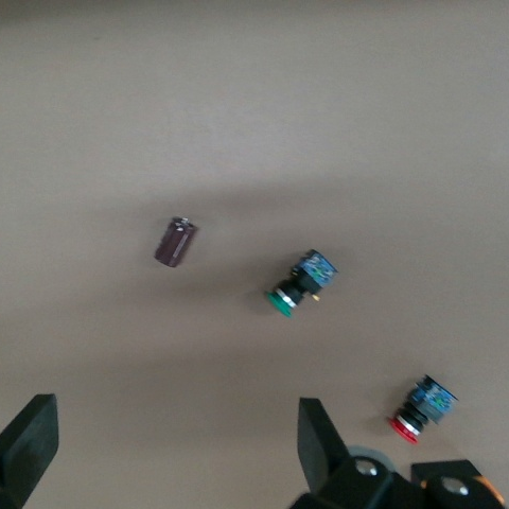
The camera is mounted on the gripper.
<question>is the green switch near <301, 284> on the gripper's right side
Answer yes or no.</question>
<answer>Yes.</answer>
<question>From the camera, how far is the green switch near <301, 284>? A rough figure will do.</question>
<answer>Looks like 46 cm.</answer>
